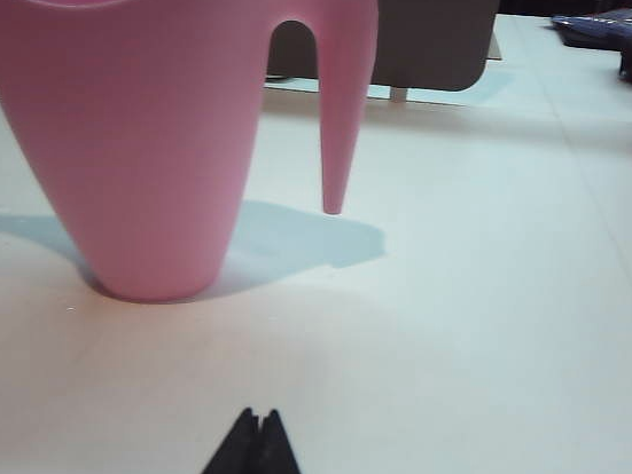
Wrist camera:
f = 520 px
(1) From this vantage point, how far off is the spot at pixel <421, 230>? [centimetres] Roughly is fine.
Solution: about 43 cm
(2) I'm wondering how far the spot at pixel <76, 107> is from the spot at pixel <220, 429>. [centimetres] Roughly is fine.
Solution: about 17 cm
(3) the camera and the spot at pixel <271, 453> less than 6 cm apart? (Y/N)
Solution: N
